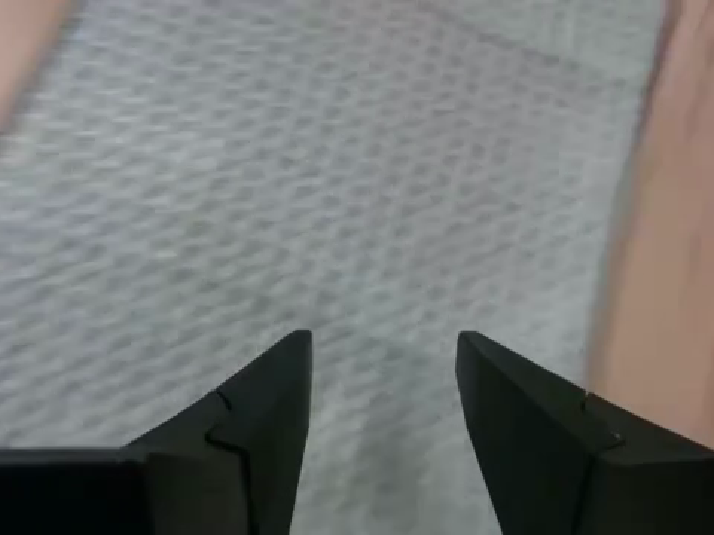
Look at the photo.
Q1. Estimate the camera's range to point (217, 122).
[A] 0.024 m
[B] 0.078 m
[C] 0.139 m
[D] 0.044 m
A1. C

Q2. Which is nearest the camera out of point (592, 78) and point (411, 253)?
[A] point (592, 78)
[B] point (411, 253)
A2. B

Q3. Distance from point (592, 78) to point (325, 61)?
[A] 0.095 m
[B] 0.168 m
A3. A

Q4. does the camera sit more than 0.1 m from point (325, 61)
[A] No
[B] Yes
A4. B

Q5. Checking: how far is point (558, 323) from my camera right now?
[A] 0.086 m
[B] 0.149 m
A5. B

